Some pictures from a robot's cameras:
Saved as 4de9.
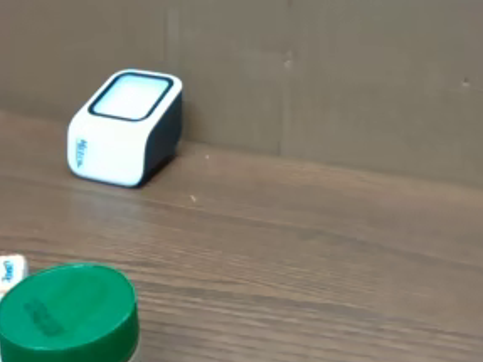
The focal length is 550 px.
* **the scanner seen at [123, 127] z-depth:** 55.2 cm
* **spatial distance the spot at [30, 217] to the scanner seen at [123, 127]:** 12.3 cm
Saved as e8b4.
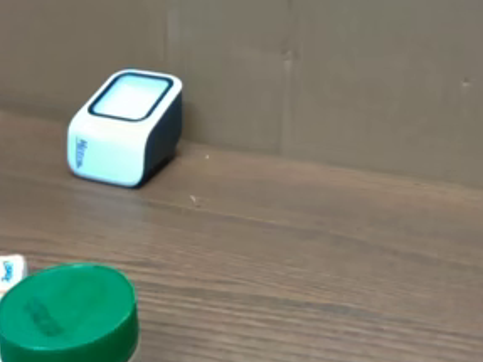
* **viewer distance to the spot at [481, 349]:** 36.3 cm
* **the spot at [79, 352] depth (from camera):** 24.5 cm
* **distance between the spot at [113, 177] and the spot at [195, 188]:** 8.4 cm
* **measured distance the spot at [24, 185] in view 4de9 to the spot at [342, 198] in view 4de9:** 32.3 cm
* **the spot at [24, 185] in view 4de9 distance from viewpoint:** 56.3 cm
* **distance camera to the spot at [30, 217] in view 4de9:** 50.5 cm
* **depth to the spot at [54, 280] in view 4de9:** 28.6 cm
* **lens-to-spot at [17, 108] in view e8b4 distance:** 77.2 cm
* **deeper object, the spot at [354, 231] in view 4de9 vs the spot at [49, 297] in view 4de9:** the spot at [354, 231] in view 4de9
